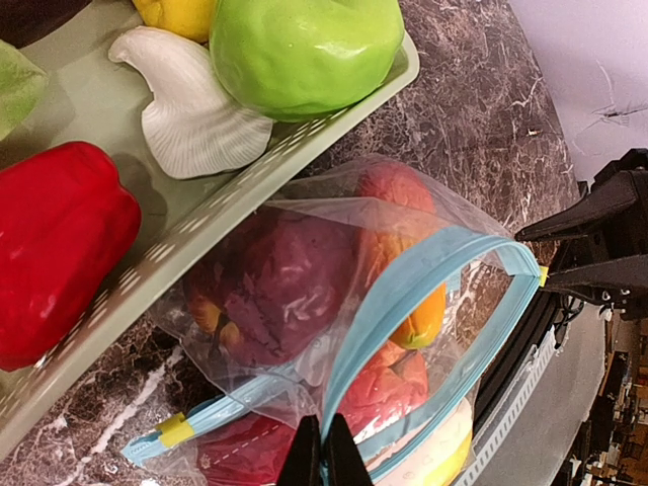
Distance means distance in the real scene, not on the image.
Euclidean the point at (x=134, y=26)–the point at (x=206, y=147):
9.1cm
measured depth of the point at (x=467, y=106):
31.2cm
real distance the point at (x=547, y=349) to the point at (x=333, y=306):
44.2cm
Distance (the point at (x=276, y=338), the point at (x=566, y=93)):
69.0cm
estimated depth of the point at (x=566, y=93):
49.5cm
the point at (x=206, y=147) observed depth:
16.5cm
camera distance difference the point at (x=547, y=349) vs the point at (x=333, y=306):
27.3cm
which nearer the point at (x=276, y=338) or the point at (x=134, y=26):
the point at (x=276, y=338)
